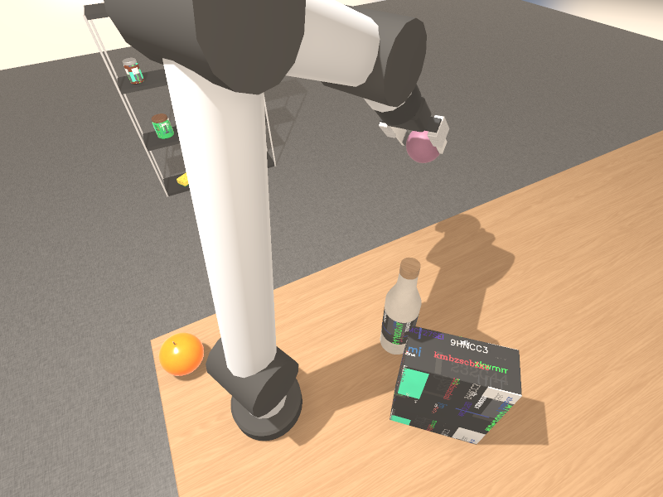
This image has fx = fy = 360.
Relative to the camera, the ball located at (421, 147) sits at a depth of 0.64m.
Checking the bottle located at (401, 307) against the box located at (455, 384), the one with less depth is the box.
Between the surface at (529, 202) and the surface at (272, 324), the object deeper in the scene is the surface at (529, 202).
Of the two, the surface at (612, 223) and the surface at (164, 356), the one nearest the camera is the surface at (164, 356).
